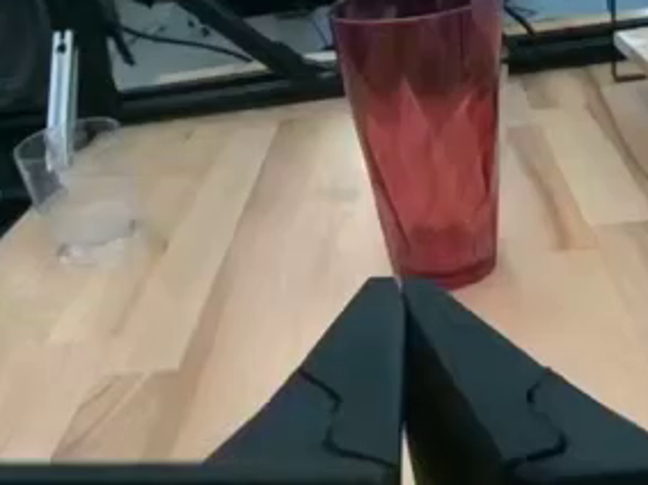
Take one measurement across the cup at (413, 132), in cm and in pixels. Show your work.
Real size ~ 7.3 cm
Edges: (358, 132), (498, 132)
Size in the image = 498 - 358 = 140 px
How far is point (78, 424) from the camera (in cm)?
36.7
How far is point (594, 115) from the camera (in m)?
0.607
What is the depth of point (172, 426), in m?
0.355
